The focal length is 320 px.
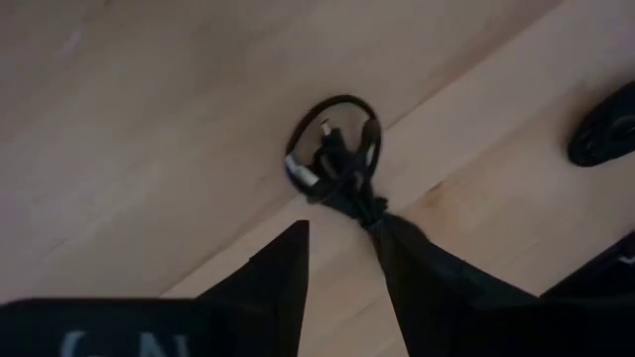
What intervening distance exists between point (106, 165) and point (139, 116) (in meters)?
0.03

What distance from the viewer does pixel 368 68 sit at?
148 mm

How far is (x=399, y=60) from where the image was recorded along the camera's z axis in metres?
0.15

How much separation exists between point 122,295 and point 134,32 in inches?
5.05

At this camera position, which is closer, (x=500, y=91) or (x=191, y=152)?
(x=191, y=152)

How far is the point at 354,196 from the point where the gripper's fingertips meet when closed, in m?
0.06

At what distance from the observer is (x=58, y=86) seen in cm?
12.2

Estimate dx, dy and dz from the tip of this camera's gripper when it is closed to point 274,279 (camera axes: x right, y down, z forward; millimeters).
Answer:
(-19, 1, -44)

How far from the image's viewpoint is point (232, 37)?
129mm

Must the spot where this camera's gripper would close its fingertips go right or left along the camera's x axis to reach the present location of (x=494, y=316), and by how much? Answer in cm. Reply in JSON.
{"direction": "right", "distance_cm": 1.7}

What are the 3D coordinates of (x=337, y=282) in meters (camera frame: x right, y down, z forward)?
(0.011, 0.062, 0.199)

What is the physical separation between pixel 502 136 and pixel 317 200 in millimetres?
113

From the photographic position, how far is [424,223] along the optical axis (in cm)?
19.6

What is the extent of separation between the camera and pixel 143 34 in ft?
0.40

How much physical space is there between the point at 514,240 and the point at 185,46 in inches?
9.18

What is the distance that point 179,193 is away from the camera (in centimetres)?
15.1

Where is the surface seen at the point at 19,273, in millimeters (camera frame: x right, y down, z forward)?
(-139, 43, 148)

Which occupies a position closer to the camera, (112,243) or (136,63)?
(136,63)

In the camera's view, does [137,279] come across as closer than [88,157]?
No

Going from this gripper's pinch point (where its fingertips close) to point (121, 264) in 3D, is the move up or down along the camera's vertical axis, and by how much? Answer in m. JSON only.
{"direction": "down", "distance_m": 0.022}

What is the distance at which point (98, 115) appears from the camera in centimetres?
12.9

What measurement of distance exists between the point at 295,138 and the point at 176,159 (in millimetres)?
55

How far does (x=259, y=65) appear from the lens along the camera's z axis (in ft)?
0.45

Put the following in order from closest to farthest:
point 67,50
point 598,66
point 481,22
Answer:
point 67,50, point 481,22, point 598,66

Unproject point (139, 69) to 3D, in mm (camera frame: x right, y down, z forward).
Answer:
(-71, -44, 126)

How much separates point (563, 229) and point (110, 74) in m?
0.29

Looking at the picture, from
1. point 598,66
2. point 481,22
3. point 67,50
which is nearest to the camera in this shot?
point 67,50
